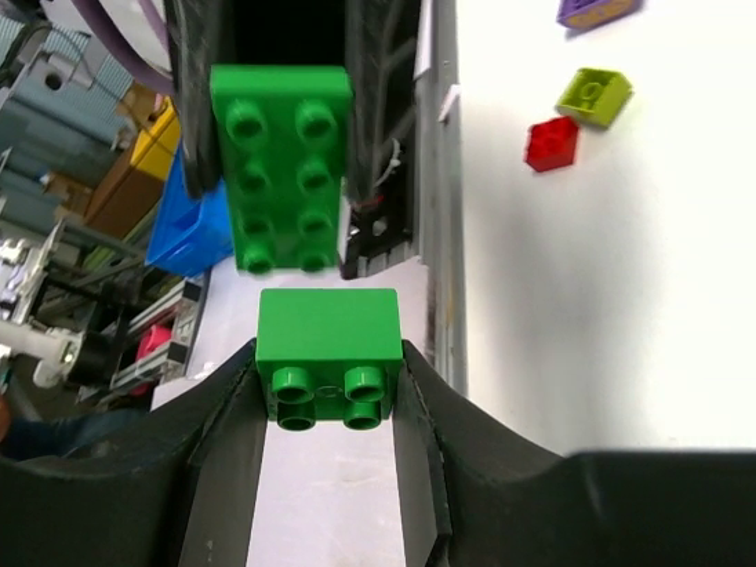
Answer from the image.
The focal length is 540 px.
(1) The spot occupied by the small green brick seen at column 593, row 101 is where the green lego seen at column 283, row 116 needs to end up; what move in the camera's left/right, up/down and forward/back directions gets it there? (Unit: mm) No need to be exact. Count left and up and forward as positive. Format: JSON
Solution: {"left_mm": -186, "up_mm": 93, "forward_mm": 254}
(2) I'm curious, is the small green brick seen at column 593, row 101 wider than 18 millimetres? Format: JSON
Solution: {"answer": true}
